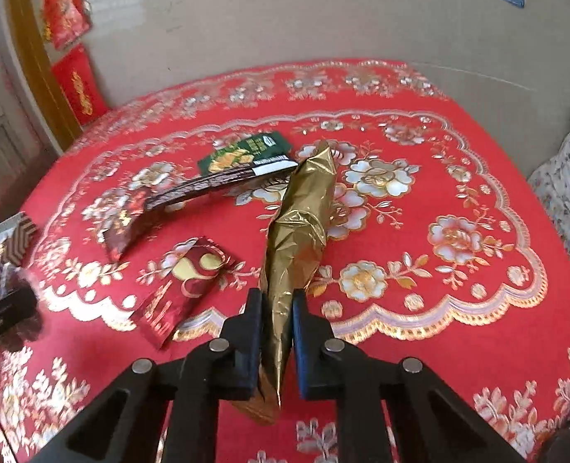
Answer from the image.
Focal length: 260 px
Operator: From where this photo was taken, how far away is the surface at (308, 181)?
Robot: Approximately 153 mm.
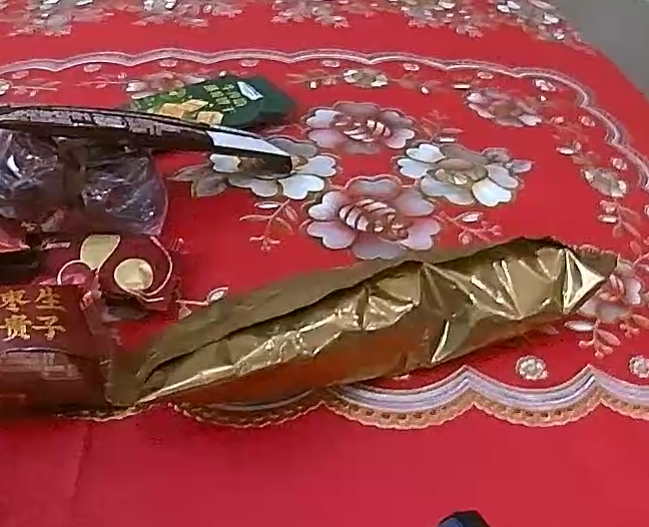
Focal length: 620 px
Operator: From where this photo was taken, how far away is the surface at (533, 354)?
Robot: Approximately 218 mm.
